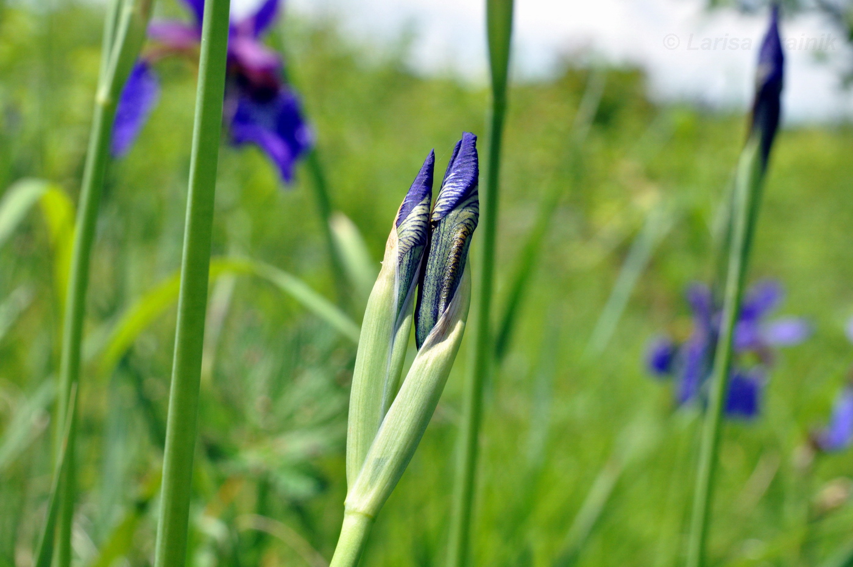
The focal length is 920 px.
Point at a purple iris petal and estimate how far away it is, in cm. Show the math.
Pixel: (134, 106)
Edges: (117, 156), (148, 65)
Size in the image = sqrt((148 - 117)^2 + (156 - 65)^2) = 96 px
Physical size: about 3.1 cm
Depth = focal length * physical size / size in the image = 920 * 3.1 / 96 = 29.7 cm
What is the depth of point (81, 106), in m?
0.550
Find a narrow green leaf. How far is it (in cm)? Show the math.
Pixel: (354, 255)
Edges: (338, 213), (367, 300)
Size in the image = sqrt((367 - 338)^2 + (300 - 213)^2) = 92 px
Physical size: about 2.5 cm
Depth = focal length * physical size / size in the image = 920 * 2.5 / 92 = 25.0 cm
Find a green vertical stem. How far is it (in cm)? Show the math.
Pixel: (326, 225)
Edges: (311, 150), (345, 306)
Size in the image = sqrt((345 - 311)^2 + (306 - 150)^2) = 160 px
Physical size: about 4.4 cm
Depth = focal length * physical size / size in the image = 920 * 4.4 / 160 = 25.3 cm
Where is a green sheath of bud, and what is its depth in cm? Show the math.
Pixel: (387, 321)
Edges: (349, 485), (431, 152)
Size in the image = sqrt((431 - 349)^2 + (485 - 152)^2) = 343 px
Physical size: about 5.3 cm
Depth = focal length * physical size / size in the image = 920 * 5.3 / 343 = 14.2 cm
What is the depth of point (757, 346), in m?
0.413
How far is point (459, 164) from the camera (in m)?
0.146
